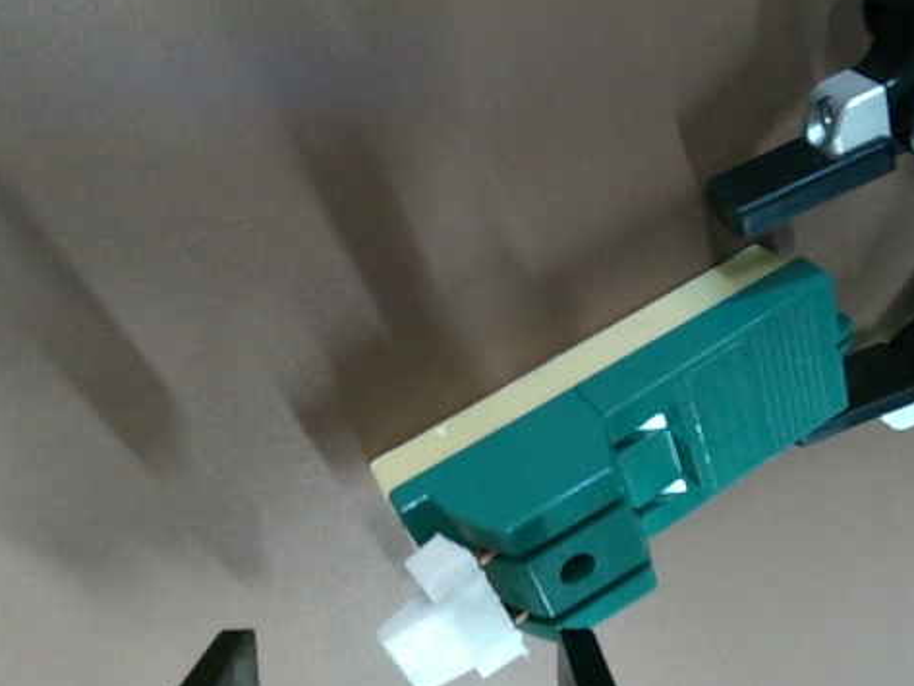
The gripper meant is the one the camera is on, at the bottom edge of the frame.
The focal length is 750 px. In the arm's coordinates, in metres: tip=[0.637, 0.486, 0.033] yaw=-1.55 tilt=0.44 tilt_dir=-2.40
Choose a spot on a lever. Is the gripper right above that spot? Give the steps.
Lever: at (451, 628)
Where the gripper would land: (409, 677)
Gap right in the picture ~ 0.009 m
Gap up in the picture ~ 0.013 m
Picture right, in the arm's axes = (cos(yaw), sin(yaw)) = (cos(-1.55), sin(-1.55)) = (0.021, -1.000)
Picture up, in the arm's axes = (-sin(yaw), cos(yaw)) = (1.000, 0.021)
Move = gap right * picture right + gap up * picture up = 0.009 * (0.021, -1.000) + 0.013 * (1.000, 0.021) = (0.013, -0.009) m
New position = tip + move = (0.637, 0.486) + (0.013, -0.009) = (0.650, 0.477) m
Distance to move = sqrt(0.013**2 + (-0.009)**2) = 0.016 m
Lined up (within 0.02 m)? 0.016 < 0.02, so yes
